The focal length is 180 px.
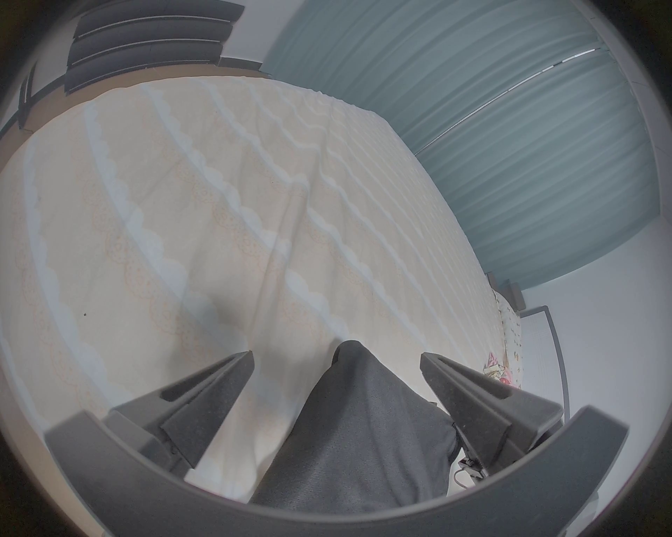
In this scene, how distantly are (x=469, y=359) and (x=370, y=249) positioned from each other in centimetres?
41.1

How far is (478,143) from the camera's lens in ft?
2.971

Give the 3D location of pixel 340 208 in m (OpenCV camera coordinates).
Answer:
(0.008, -0.076, 0.225)

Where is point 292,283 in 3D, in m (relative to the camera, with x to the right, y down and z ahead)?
(-0.034, 0.012, 0.144)

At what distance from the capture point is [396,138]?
79.4 cm

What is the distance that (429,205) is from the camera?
0.587m

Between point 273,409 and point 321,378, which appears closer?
point 273,409

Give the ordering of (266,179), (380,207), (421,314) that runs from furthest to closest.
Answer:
(380,207) > (421,314) > (266,179)

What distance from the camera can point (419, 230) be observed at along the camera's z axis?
0.389 metres

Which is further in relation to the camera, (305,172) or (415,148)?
(415,148)

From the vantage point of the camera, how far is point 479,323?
543 mm

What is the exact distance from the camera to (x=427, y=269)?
0.341 meters

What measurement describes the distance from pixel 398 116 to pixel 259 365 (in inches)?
62.38

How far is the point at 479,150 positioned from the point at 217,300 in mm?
1631

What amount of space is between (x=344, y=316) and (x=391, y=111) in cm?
153.2

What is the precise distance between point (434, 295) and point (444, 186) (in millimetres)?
1316

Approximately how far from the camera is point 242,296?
115 millimetres

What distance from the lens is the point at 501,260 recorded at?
1327 mm

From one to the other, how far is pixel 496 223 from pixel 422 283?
1.518 meters

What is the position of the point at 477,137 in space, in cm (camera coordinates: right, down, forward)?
(99.8, -91.8, 88.6)

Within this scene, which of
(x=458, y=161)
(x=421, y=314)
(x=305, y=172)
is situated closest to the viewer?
(x=305, y=172)

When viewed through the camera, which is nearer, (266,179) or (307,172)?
(266,179)

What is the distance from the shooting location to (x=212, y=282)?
0.346 feet
